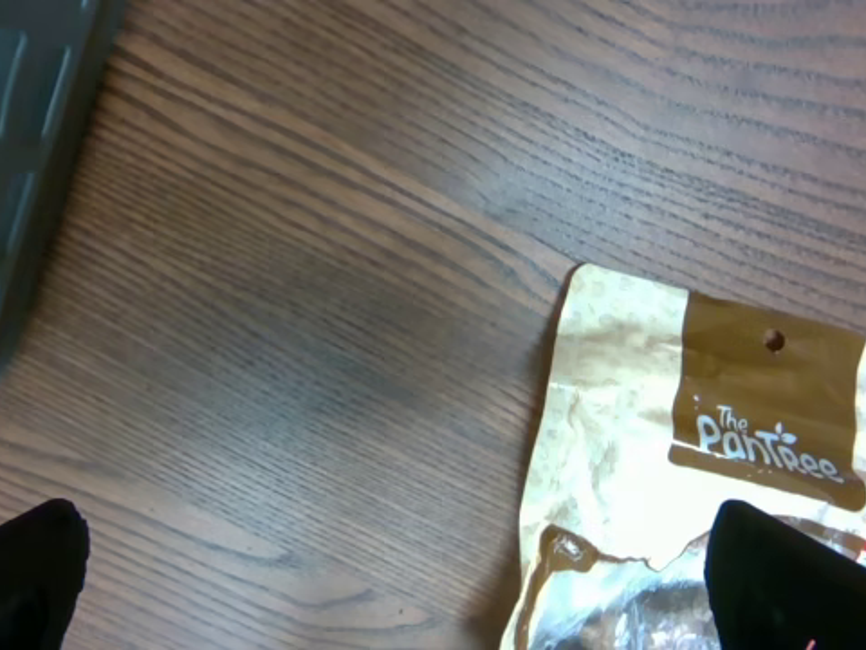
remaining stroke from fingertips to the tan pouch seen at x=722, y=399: 10.3 cm.
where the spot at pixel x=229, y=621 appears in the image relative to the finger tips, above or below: Below.
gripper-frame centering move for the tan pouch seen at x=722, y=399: 11.9 cm right, 4.1 cm down.
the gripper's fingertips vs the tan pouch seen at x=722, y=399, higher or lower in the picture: Lower.
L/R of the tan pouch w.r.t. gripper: Right.
